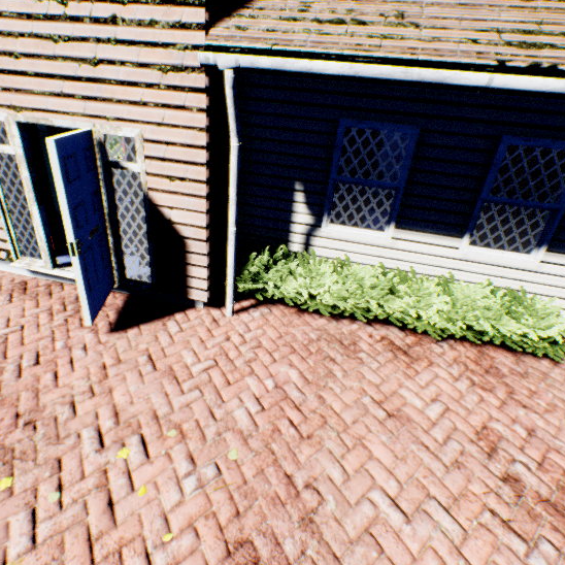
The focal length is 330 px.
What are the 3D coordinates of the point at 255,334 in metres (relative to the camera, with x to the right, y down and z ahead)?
(-0.38, 0.71, 4.57)

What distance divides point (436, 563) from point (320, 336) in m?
2.56

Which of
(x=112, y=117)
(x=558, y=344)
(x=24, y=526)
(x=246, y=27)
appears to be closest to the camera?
(x=24, y=526)

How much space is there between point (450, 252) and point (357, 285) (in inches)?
57.8

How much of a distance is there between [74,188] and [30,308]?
7.53 ft

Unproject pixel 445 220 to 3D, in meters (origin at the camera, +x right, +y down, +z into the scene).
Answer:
(2.31, -0.89, 4.73)

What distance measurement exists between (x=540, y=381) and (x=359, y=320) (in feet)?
7.52

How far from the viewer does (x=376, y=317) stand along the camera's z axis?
5195mm

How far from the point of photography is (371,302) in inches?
186

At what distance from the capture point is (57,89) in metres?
3.76

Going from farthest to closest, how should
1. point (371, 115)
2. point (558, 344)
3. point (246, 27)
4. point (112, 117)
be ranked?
1. point (558, 344)
2. point (371, 115)
3. point (112, 117)
4. point (246, 27)

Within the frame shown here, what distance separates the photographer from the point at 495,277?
4.98 meters

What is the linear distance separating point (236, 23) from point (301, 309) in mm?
3711

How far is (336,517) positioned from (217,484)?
39.3 inches

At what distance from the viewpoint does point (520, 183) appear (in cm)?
466

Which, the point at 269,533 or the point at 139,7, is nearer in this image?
the point at 269,533

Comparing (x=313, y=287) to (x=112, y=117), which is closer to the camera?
(x=112, y=117)

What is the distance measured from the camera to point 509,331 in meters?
4.55

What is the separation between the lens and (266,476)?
292 cm

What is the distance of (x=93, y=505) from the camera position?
259 centimetres

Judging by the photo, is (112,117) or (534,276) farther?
(534,276)

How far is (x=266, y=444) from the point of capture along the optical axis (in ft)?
10.4

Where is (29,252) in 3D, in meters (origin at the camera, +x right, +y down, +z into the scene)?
(-4.40, -0.54, 5.56)
